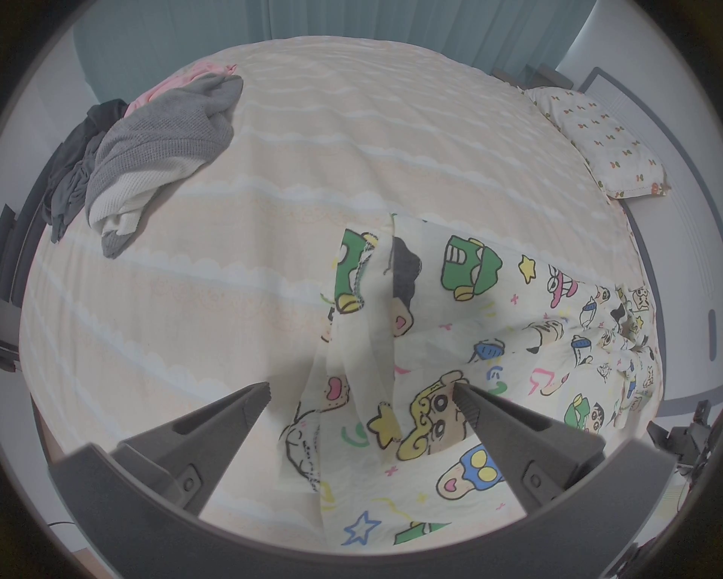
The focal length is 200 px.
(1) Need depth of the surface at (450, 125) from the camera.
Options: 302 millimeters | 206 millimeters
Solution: 206 millimeters
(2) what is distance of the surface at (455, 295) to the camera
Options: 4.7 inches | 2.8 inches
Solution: 4.7 inches
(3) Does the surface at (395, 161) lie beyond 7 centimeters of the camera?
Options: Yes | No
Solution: Yes
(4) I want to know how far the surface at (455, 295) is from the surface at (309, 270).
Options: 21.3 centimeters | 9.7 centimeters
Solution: 9.7 centimeters
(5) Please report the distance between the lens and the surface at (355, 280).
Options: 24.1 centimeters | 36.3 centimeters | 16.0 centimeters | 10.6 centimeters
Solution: 10.6 centimeters
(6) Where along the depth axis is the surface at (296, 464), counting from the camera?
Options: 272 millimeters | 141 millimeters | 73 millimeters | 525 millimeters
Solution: 73 millimeters
